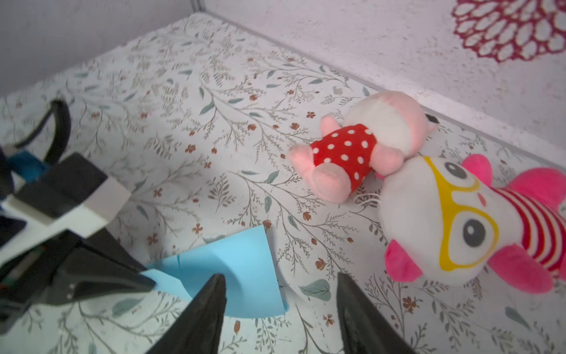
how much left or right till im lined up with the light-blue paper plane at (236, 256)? Left by 5 cm
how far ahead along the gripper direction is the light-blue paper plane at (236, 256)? 10 cm
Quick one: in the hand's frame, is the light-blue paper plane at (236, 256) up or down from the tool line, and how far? Down by 10 cm
